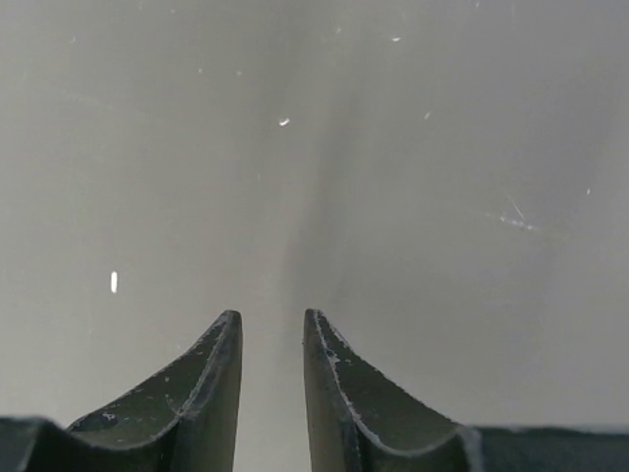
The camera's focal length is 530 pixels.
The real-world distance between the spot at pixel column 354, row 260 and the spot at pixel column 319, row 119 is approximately 0.05 meters.
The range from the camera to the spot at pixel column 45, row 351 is 0.21 meters.
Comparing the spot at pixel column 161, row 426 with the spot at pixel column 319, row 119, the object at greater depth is the spot at pixel column 319, row 119.
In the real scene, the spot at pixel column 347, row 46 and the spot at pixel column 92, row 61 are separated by 0.09 meters, point to point.
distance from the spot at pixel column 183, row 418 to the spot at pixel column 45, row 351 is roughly 0.17 meters
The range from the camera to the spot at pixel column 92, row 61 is 0.19 meters.
